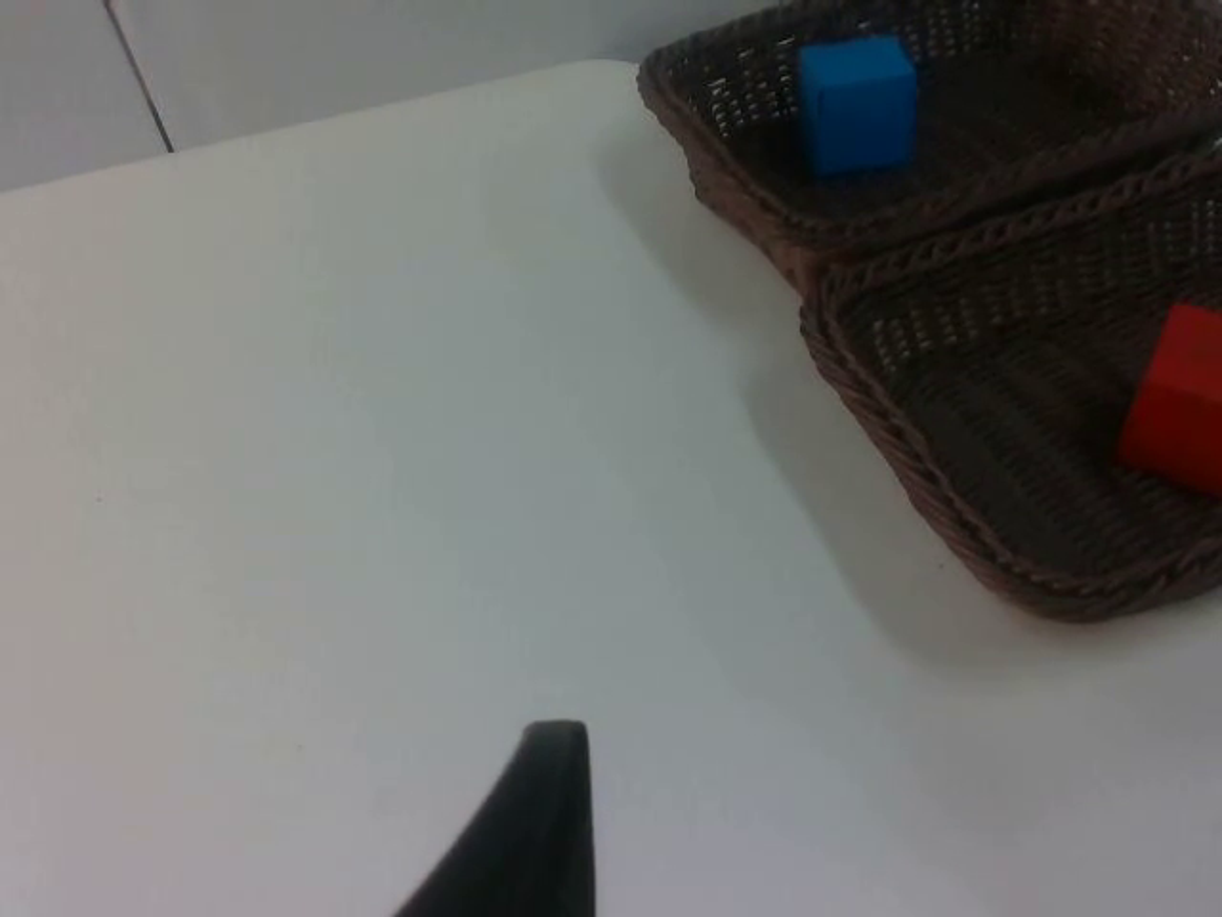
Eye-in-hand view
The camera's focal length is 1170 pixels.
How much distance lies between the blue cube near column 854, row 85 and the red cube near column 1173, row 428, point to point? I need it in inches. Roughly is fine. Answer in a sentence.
As the crow flies, the blue cube near column 854, row 85 to the red cube near column 1173, row 428 is 9 in.

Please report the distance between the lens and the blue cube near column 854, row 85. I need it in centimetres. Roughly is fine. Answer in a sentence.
The blue cube near column 854, row 85 appears at a camera distance of 58 cm.

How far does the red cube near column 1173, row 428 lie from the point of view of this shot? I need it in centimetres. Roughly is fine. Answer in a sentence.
The red cube near column 1173, row 428 is at a depth of 46 cm.

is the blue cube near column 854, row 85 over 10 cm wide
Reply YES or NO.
NO

